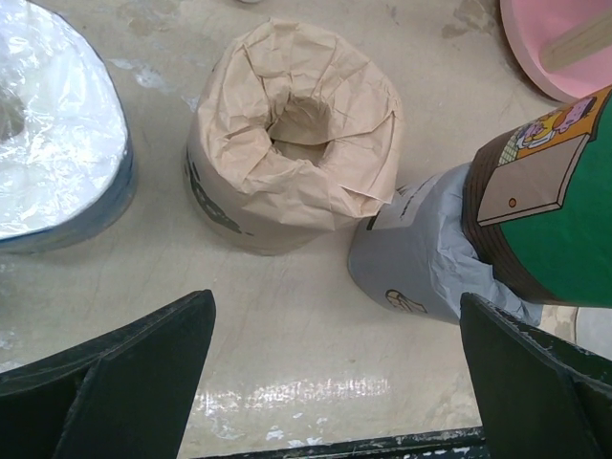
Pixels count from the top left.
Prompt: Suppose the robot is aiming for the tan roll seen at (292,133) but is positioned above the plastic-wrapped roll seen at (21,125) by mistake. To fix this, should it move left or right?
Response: Right

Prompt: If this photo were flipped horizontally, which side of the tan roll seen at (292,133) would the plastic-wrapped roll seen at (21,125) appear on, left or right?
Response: Right

